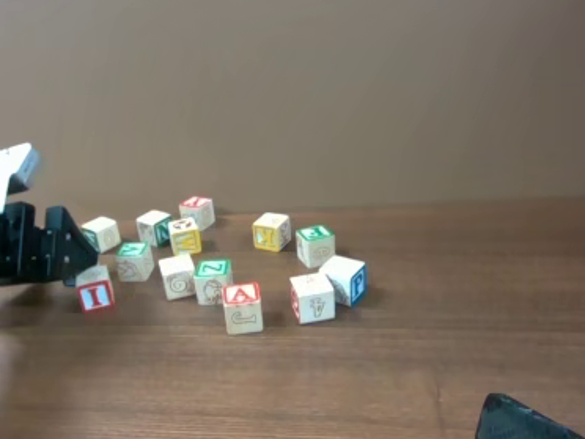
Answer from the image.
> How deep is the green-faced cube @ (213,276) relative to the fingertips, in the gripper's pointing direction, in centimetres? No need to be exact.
Around 33 cm.
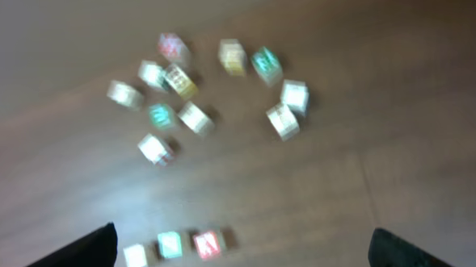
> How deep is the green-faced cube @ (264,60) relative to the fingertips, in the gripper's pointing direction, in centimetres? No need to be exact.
Around 34 cm.
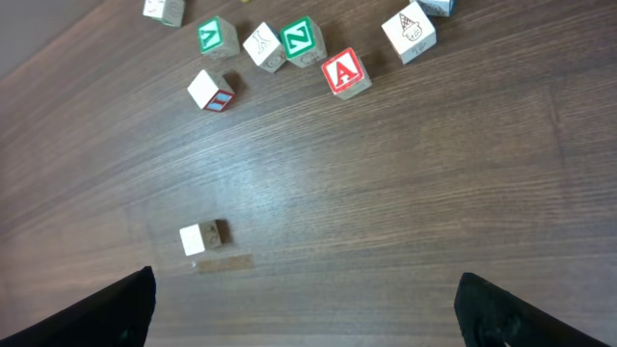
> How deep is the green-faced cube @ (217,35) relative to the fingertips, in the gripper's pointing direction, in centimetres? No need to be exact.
Around 27 cm.
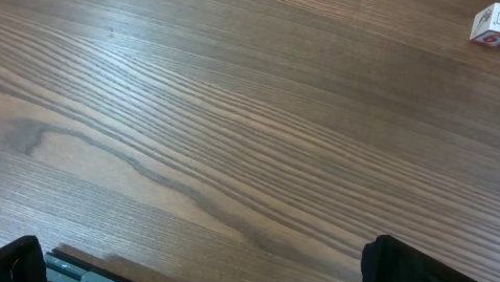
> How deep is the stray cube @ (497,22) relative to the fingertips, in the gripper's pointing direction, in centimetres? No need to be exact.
Around 29 cm.
